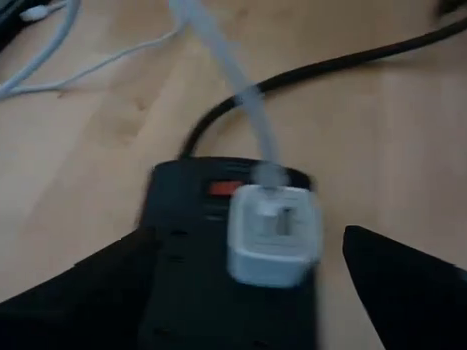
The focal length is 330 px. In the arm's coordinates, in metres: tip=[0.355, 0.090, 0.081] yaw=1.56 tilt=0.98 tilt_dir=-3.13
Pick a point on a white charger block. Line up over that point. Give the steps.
White charger block: at (275, 235)
Where the gripper would land: (248, 252)
Error right in the image ≈ 0.010 m
Error up in the image ≈ 0.006 m
Image right, in the arm's axes = (cos(yaw), sin(yaw)) = (cos(1.56), sin(1.56)) = (0.011, 1.000)
Image up, in the arm's axes = (-sin(yaw), cos(yaw)) = (-1.000, 0.011)
Move = error right · image right + error up · image up = 0.010 · (0.011, 1.000) + 0.006 · (-1.000, 0.011) = (-0.006, 0.010) m
Goal = tip + move = (0.355, 0.090) + (-0.006, 0.010) = (0.349, 0.100) m
Distance to move = √((-0.006)² + 0.010²) = 0.012 m
Lined up before moving (within 0.02 m)? 0.012 < 0.02, so yes
